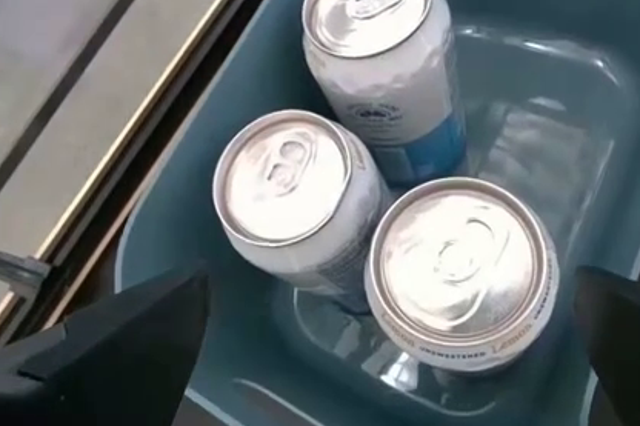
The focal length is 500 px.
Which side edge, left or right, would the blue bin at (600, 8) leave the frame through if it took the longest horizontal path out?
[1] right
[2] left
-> 2
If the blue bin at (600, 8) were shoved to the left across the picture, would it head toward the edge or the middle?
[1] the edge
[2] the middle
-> 2
